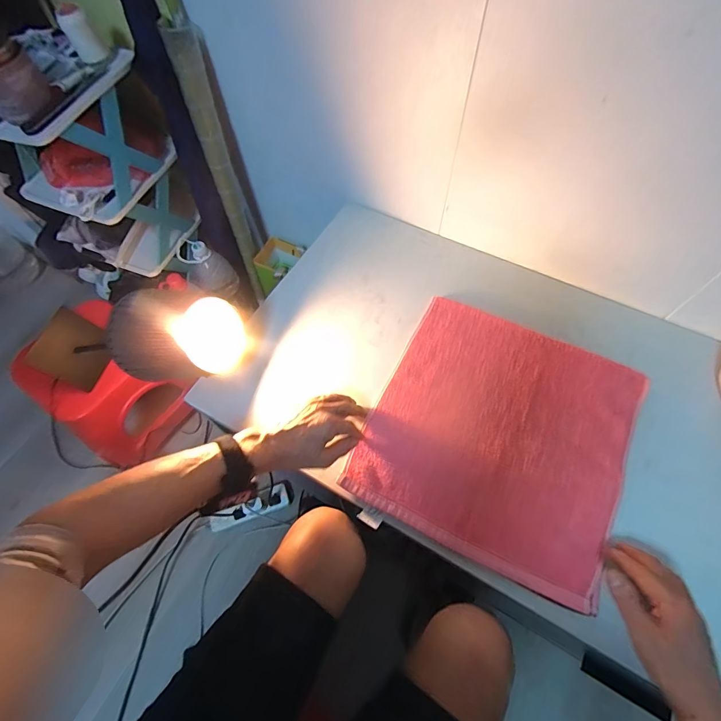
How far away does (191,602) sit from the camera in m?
0.82

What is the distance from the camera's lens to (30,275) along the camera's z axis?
112.2cm

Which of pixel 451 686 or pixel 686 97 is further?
pixel 686 97

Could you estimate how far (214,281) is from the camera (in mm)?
940

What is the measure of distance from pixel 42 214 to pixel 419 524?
3.717 ft

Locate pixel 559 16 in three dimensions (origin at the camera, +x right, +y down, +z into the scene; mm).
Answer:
(222, -385, 433)

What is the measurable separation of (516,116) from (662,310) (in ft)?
1.23

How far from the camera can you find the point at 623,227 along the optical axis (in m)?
0.56

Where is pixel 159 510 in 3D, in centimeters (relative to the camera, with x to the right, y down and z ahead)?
(-18.8, 14.1, 36.3)

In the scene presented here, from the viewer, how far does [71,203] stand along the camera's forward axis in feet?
2.33

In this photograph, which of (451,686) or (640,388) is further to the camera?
(640,388)

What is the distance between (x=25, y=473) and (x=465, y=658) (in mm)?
1046

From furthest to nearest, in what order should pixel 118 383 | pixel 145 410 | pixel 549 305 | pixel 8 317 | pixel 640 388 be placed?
pixel 8 317, pixel 145 410, pixel 118 383, pixel 549 305, pixel 640 388

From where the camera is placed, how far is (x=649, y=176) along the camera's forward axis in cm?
50.3

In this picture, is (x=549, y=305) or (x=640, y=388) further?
(x=549, y=305)

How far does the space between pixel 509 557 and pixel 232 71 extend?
889 mm

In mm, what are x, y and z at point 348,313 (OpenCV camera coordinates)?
(-20, -79, 648)

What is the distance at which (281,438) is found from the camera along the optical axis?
1.498ft

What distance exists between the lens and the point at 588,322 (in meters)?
0.64

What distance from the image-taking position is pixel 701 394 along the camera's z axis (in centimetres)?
56.7

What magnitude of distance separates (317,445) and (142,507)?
18.9cm

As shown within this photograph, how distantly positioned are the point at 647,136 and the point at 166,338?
699 millimetres

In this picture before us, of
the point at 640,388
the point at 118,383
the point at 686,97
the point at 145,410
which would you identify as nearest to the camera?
the point at 686,97
